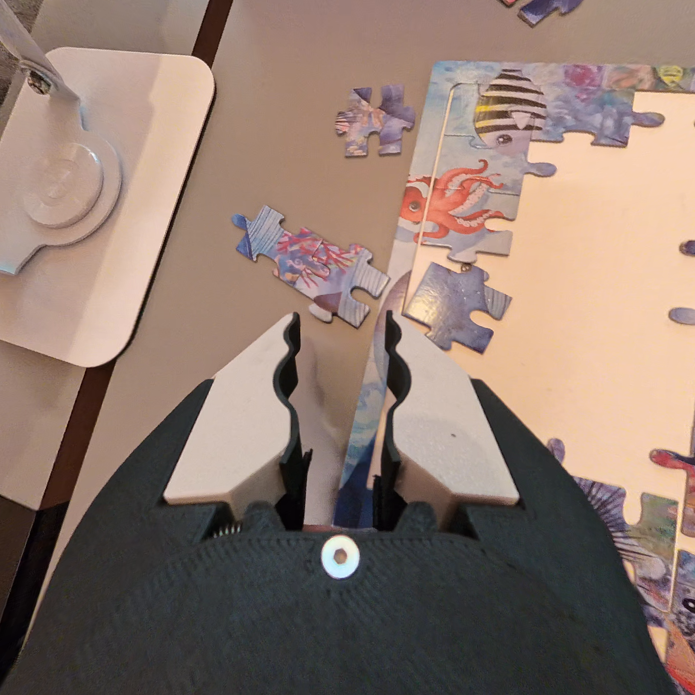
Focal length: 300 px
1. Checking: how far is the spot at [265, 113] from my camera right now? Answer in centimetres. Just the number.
20.1
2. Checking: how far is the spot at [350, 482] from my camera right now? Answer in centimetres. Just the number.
16.2
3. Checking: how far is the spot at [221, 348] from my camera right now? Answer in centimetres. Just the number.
18.3
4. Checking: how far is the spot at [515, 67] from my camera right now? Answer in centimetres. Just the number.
17.8
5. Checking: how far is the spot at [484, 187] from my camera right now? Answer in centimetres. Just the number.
17.1
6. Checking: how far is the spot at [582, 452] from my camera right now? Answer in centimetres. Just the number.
14.8
